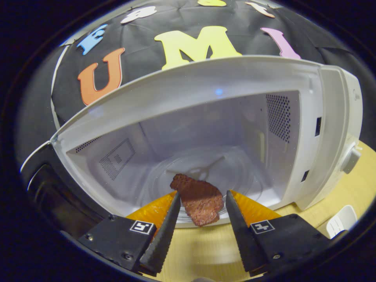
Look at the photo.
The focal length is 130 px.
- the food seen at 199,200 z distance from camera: 18.3 cm
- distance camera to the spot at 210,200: 17.9 cm
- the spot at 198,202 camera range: 17.9 cm
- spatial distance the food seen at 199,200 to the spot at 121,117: 17.7 cm
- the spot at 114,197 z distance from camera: 16.4 cm
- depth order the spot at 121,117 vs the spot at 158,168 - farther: the spot at 158,168
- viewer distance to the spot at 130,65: 42.5 cm
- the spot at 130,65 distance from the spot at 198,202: 63.0 cm
